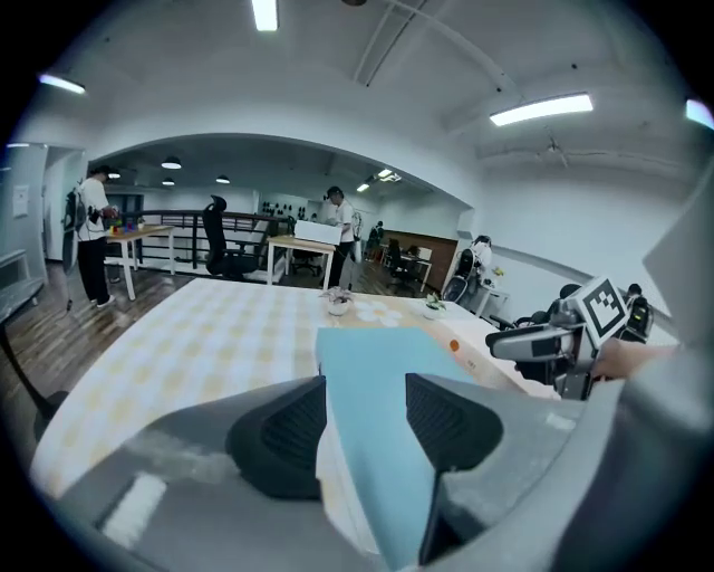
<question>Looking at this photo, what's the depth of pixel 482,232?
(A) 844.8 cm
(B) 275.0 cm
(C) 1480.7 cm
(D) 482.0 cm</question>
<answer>B</answer>
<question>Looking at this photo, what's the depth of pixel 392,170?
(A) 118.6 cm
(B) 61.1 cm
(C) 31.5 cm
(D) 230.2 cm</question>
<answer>D</answer>
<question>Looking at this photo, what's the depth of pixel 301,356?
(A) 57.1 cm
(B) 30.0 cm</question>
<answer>B</answer>
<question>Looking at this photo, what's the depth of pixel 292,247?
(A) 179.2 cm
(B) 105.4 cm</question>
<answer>A</answer>
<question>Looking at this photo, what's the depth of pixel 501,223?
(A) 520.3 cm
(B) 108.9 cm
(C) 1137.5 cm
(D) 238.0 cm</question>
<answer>D</answer>
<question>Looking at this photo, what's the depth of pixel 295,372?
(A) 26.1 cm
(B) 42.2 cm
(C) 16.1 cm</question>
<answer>A</answer>
